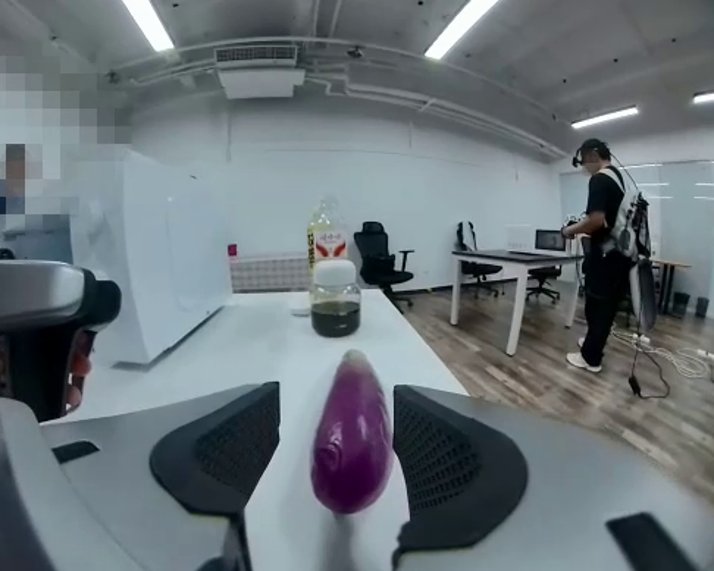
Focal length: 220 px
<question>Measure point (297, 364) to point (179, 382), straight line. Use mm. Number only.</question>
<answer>133</answer>
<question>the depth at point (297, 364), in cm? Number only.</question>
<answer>24.1</answer>
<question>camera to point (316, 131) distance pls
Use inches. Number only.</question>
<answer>98.1</answer>
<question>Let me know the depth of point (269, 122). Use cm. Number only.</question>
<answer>228.8</answer>
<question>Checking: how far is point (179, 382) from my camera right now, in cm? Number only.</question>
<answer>18.3</answer>
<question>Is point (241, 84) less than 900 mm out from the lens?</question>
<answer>No.</answer>
